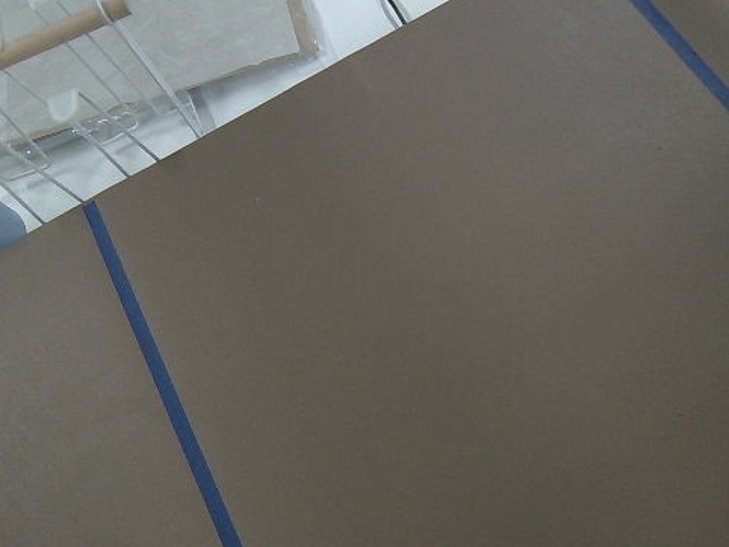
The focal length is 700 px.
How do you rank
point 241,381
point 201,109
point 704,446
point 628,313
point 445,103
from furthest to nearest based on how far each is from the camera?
1. point 201,109
2. point 445,103
3. point 241,381
4. point 628,313
5. point 704,446

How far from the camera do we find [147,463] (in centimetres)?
43.4

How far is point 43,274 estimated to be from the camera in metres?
0.493

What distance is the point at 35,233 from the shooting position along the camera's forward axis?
504 millimetres

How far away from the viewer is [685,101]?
45.2 cm

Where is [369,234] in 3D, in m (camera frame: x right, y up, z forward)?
(0.004, 0.025, 0.460)

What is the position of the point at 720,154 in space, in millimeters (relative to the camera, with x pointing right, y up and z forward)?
(224, 75, 436)

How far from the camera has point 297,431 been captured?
42.4 cm

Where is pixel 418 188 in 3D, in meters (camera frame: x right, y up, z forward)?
(0.036, 0.056, 0.465)

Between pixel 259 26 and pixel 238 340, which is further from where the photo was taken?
pixel 259 26

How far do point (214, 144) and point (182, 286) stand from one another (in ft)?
0.348

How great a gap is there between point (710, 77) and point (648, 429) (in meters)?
0.236

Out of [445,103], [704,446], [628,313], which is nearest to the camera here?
[704,446]

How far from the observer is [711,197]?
42.8 centimetres

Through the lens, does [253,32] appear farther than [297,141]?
Yes

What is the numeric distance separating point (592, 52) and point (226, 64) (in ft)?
1.048

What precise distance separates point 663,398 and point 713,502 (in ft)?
0.199

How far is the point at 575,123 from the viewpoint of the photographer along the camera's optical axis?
461 millimetres

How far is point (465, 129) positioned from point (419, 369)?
0.167 meters

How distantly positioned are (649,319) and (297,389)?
216mm

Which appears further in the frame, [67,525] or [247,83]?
[247,83]

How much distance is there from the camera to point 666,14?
47.7 cm

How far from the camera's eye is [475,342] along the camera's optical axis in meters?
0.423
